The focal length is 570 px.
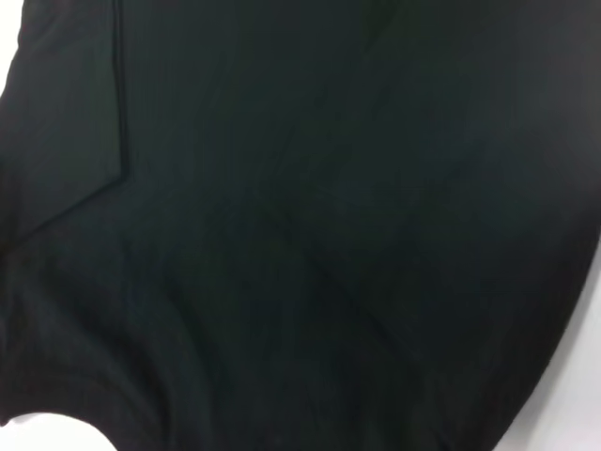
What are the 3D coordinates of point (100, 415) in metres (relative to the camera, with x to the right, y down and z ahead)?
(-0.111, 0.102, 0.311)

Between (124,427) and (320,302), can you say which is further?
(124,427)

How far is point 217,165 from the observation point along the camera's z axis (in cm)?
31.0

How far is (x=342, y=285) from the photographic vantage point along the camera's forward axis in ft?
0.818

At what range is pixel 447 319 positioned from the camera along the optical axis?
220 millimetres

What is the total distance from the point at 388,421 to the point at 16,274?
0.943ft

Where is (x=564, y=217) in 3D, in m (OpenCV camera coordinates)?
(0.092, -0.003, 0.205)

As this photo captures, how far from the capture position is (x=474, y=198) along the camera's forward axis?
22.5 centimetres

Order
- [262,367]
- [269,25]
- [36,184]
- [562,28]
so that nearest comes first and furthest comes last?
[562,28] → [262,367] → [269,25] → [36,184]

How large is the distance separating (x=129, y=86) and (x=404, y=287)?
238mm

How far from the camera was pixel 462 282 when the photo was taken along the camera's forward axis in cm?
22.0

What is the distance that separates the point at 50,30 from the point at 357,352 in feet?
1.190

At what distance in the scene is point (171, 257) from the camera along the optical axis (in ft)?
1.026

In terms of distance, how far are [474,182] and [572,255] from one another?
0.150 ft

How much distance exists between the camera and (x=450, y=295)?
8.73 inches

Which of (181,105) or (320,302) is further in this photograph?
(181,105)

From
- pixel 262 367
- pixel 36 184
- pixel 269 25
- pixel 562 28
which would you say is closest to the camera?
pixel 562 28

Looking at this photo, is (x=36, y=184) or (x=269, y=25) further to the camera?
(x=36, y=184)

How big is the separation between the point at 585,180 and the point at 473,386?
0.084m

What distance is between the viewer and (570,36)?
0.721 feet

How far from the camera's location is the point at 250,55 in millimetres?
315

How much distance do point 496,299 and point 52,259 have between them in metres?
0.286

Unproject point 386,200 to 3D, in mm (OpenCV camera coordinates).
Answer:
(35, -12, 247)
